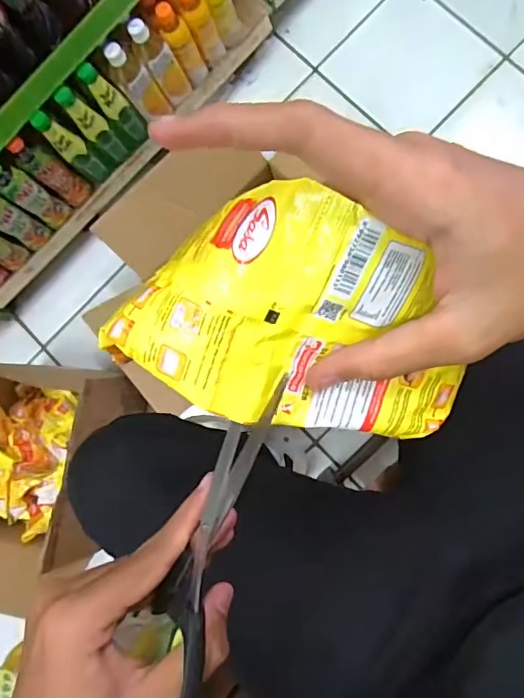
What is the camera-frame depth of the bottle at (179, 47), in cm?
97.4
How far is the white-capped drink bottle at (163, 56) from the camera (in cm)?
96.6
